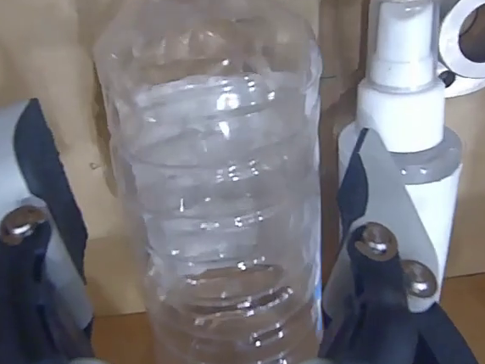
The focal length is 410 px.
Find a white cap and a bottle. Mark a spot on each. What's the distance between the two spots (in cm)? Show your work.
White cap: pixel (407, 84), depth ≈ 12.9 cm
Bottle: pixel (210, 71), depth ≈ 11.2 cm
Offset across the image ≈ 6.3 cm
Depth offset = 12.9 - 11.2 = 1.7 cm
Total distance = √(offset across the image² + depth offset²) = √(6.3² + 1.7²) = 6.5 cm
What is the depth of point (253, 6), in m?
0.117
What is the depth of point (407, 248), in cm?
9.1
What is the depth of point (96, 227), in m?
0.182
